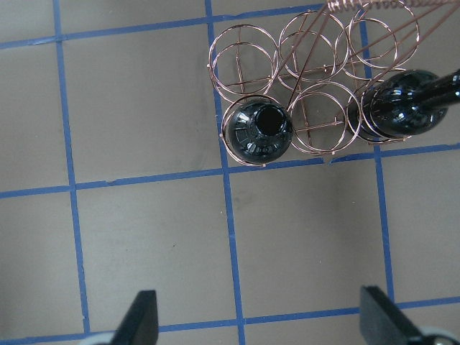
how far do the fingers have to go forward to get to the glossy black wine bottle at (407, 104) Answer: ~195 mm
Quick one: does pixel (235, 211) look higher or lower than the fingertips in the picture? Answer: higher
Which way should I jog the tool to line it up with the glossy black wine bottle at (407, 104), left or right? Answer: right
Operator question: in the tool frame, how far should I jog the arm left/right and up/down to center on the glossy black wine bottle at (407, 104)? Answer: right: 171 mm, then up: 112 mm
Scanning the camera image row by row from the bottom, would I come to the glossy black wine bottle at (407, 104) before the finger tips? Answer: no
